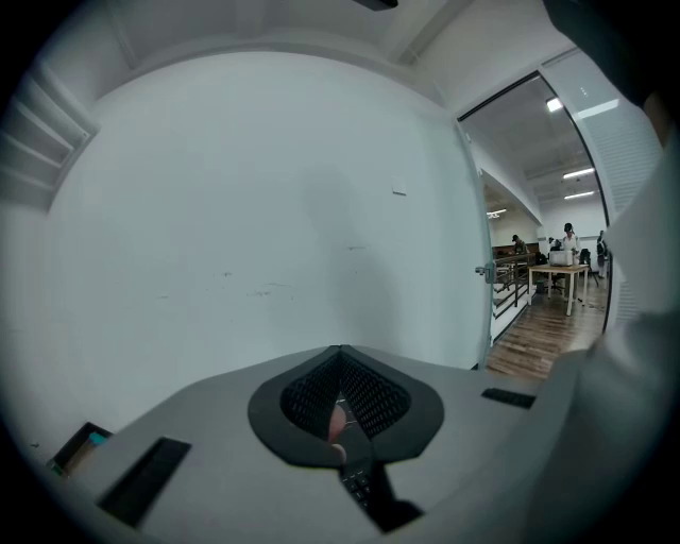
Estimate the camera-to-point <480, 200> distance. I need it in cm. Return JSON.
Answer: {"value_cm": 104.5}
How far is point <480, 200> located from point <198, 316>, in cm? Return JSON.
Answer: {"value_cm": 197.5}
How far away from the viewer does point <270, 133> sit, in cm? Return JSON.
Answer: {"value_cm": 52.5}
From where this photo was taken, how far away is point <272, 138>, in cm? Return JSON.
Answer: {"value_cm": 53.0}
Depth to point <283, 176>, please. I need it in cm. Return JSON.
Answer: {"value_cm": 55.7}
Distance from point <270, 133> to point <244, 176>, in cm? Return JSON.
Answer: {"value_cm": 23.5}
